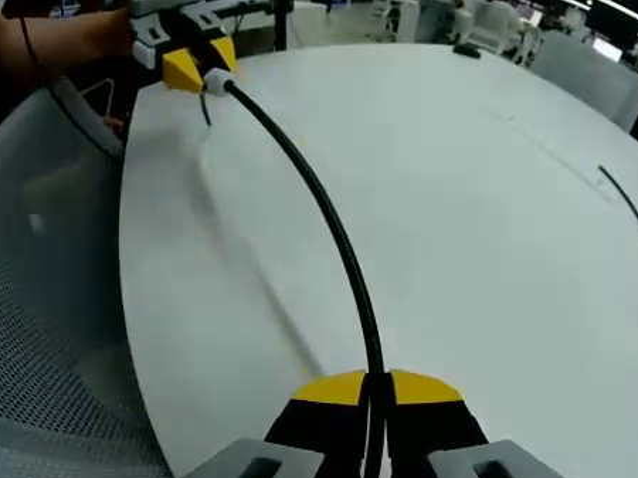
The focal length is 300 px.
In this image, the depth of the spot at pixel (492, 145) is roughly 35.7 cm.
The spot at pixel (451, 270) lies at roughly 22.0 cm from the camera.
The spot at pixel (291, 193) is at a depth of 28.1 cm.
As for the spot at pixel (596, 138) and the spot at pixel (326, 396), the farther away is the spot at pixel (596, 138).
